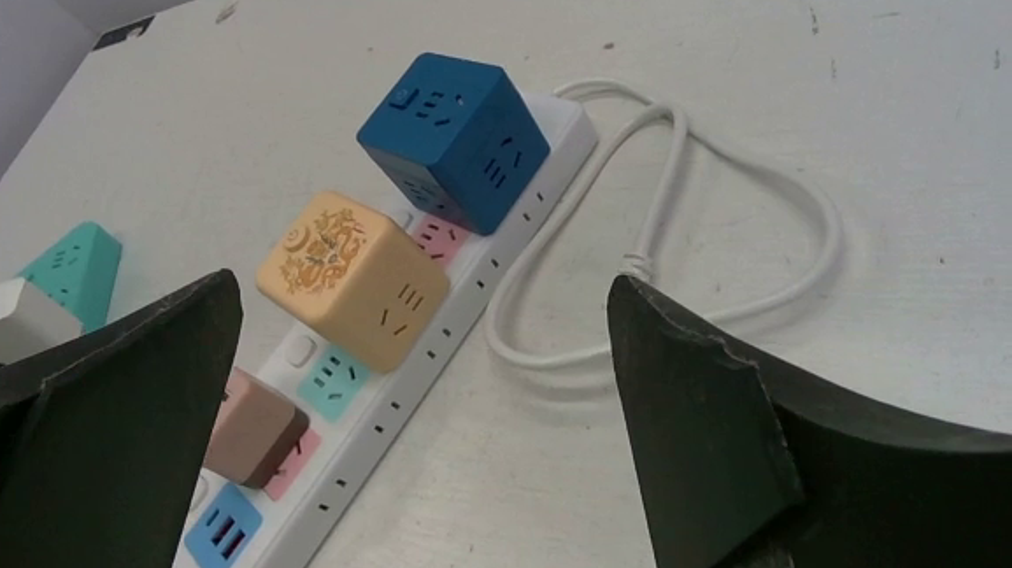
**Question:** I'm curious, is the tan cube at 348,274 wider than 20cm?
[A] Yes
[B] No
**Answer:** [B]

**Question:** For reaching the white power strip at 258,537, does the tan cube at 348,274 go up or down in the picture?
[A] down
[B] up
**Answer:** [A]

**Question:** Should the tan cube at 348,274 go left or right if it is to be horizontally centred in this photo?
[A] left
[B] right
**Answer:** [B]

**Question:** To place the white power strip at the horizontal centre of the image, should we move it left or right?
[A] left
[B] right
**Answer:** [B]

